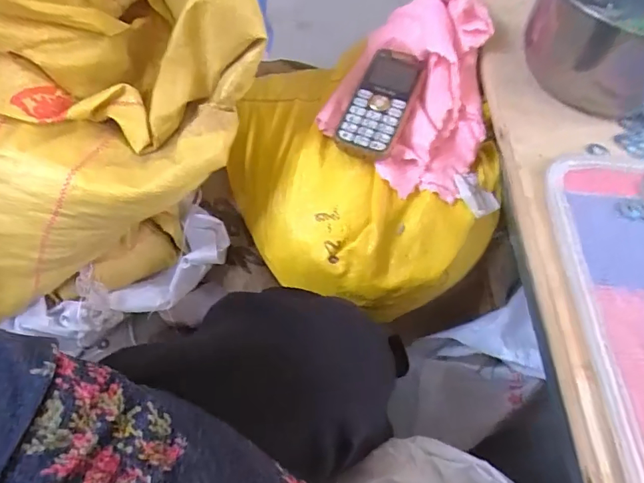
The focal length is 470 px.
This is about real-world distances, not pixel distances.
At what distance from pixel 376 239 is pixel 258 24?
0.699ft

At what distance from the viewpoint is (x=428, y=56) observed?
0.481 metres

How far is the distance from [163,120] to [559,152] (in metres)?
0.358

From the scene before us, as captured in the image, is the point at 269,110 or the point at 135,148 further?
the point at 269,110

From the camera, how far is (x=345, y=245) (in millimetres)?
443

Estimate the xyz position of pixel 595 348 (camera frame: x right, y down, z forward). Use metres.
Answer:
(0.176, 0.069, 0.301)

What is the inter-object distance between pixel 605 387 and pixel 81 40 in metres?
0.480

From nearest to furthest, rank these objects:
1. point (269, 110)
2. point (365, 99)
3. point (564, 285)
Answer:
point (564, 285)
point (365, 99)
point (269, 110)

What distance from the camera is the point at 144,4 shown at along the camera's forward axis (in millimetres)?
424

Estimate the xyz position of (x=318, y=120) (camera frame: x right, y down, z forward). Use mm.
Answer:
(-4, -122, 472)

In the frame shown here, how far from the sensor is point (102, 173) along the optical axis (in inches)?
15.60

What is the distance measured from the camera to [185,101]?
44.3 centimetres

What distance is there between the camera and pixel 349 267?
44.3 cm

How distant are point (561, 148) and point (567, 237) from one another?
9.7 cm

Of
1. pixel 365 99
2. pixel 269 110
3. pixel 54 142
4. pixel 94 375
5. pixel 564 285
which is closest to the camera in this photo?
pixel 94 375

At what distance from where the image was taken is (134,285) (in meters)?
0.534

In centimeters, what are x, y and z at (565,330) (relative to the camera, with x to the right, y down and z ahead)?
(16.4, 6.0, 31.5)

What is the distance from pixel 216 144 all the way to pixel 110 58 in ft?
0.467

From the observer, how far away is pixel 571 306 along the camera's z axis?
32.2 cm

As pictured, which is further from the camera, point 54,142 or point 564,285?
point 54,142

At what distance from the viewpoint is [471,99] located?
0.484 m

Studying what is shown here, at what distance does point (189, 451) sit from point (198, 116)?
282 mm

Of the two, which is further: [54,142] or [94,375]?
[54,142]
